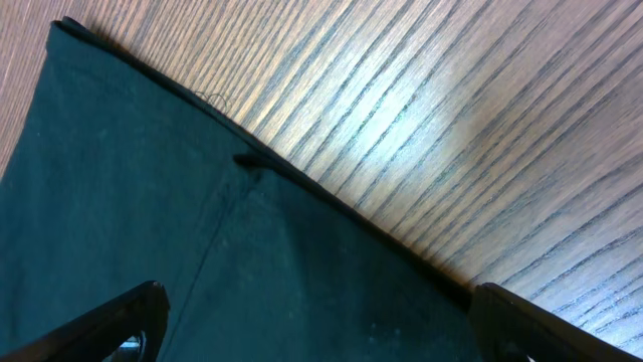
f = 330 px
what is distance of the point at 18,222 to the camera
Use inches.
9.6 in.
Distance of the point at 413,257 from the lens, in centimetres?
14.8 cm.
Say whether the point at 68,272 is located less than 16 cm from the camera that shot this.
Nope.
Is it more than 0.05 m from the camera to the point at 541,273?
Yep.
